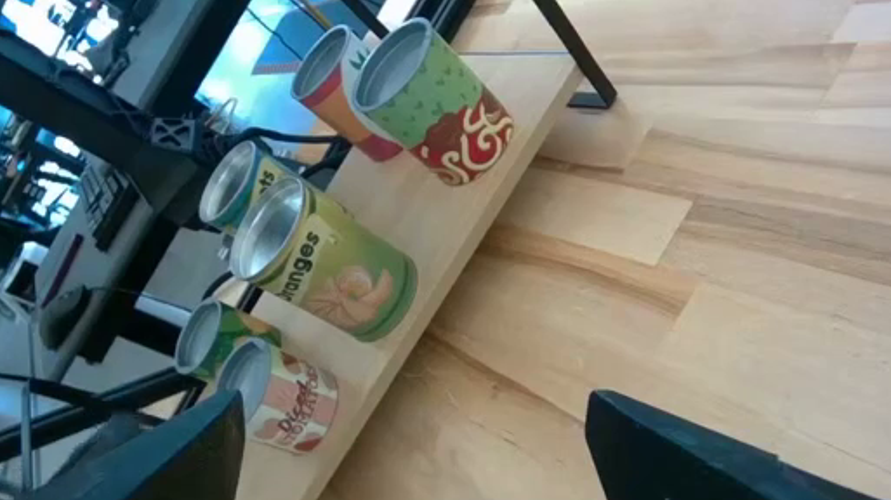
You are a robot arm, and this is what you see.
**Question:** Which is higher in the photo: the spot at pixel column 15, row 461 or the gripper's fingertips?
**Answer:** The gripper's fingertips are higher in the photo.

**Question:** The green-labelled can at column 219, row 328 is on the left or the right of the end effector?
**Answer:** left

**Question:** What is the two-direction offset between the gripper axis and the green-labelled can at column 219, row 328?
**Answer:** Go 12.2 centimetres left and 10.0 centimetres down.

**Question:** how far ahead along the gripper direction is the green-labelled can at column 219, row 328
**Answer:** That'd be 29.0 centimetres.

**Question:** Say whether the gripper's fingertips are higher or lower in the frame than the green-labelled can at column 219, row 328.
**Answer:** The gripper's fingertips are lower in the frame.

